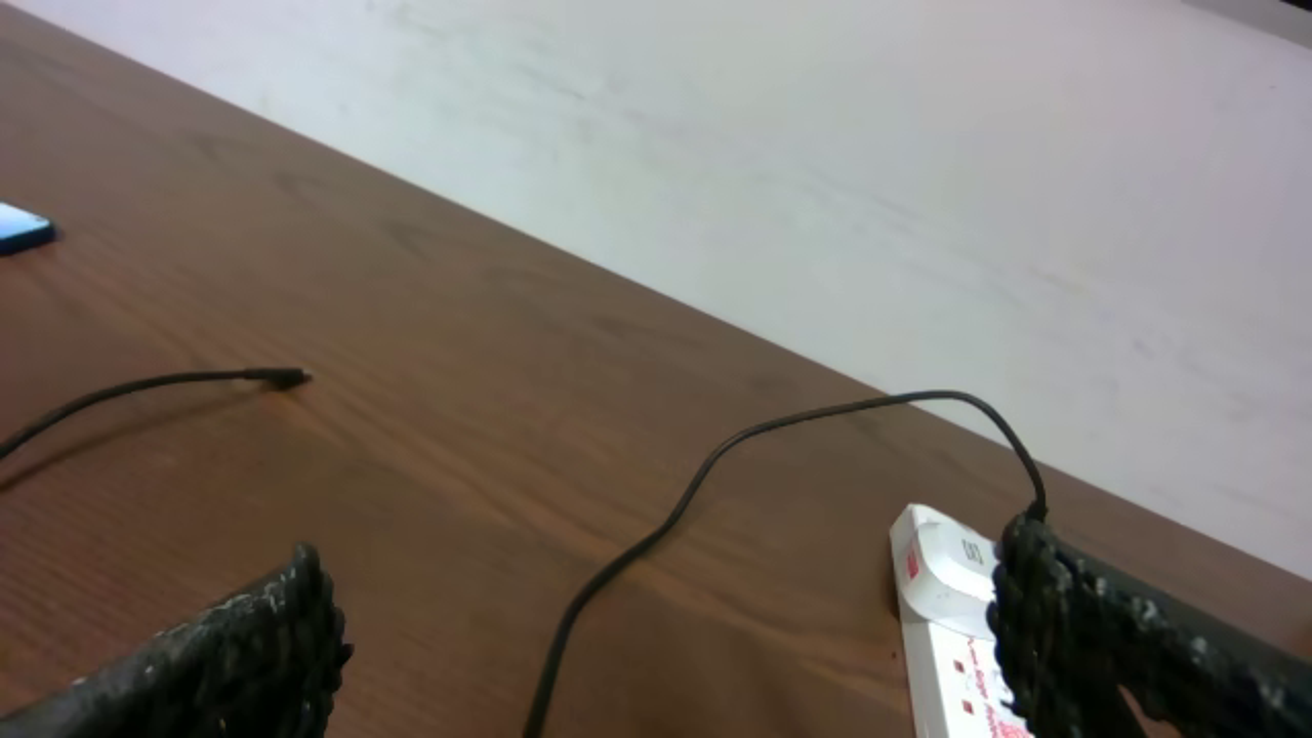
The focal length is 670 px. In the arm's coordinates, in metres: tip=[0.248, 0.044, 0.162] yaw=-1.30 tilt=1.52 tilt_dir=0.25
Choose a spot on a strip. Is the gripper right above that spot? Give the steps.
Strip: at (948, 624)
Where the gripper would land: below the picture
Offset right in the picture ≈ 0.200 m
Offset up in the picture ≈ 0.163 m
Picture right, in the arm's axes = (cos(yaw), sin(yaw)) = (cos(-1.30), sin(-1.30)) = (0.267, -0.964)
Picture up, in the arm's axes = (-sin(yaw), cos(yaw)) = (0.964, 0.267)
Move = offset right * picture right + offset up * picture up = 0.200 * (0.267, -0.964) + 0.163 * (0.964, 0.267) = (0.211, -0.149) m
Target = tip + move = (0.248, 0.044) + (0.211, -0.149) = (0.459, -0.105) m
Length of the move = sqrt(0.211^2 + (-0.149)^2) = 0.258 m
Lined up (within 0.02 m)? 0.258 >= 0.02, so no
